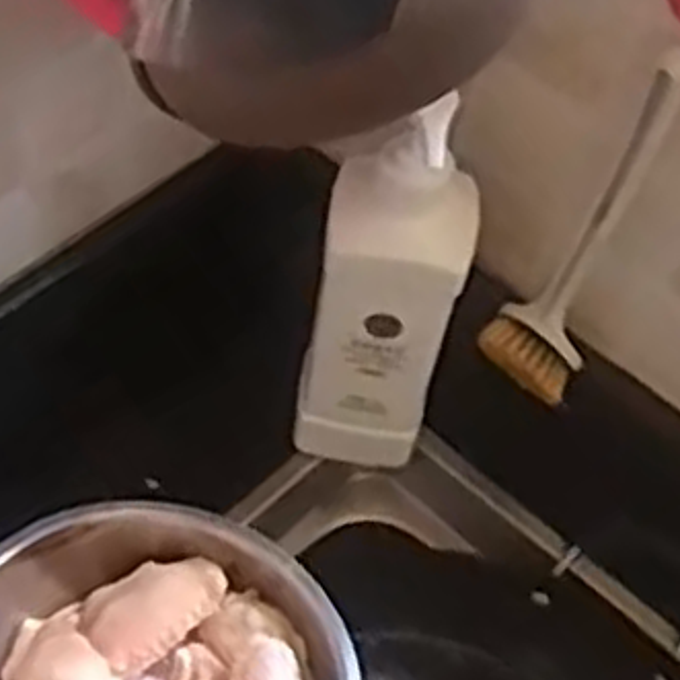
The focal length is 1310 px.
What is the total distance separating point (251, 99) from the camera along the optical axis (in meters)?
0.490

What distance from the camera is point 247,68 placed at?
1.555 ft

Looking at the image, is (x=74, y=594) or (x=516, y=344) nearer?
(x=74, y=594)

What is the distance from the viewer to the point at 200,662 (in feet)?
1.811

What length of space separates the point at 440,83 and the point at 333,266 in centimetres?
20.5

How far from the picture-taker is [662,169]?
2.341 ft

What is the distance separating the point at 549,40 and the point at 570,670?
38.7 cm

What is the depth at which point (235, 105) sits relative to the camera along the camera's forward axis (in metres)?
0.490

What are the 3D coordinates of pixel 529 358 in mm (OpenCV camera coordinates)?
(111, 11, 791)

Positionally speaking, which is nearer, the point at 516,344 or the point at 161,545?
the point at 161,545

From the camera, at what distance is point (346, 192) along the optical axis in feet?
2.401

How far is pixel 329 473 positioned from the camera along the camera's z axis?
88.6 cm

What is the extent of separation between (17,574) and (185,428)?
303 mm

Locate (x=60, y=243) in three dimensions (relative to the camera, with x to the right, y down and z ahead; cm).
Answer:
(-17.3, -6.0, 80.0)

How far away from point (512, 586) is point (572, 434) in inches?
4.49

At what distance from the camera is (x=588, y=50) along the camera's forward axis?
71.1 cm

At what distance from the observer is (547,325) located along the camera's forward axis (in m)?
0.784

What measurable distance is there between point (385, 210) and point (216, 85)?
0.245 meters

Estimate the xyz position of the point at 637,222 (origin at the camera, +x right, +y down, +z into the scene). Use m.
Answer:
(0.163, -0.064, 0.746)

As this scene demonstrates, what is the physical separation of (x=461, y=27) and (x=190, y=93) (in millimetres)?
109
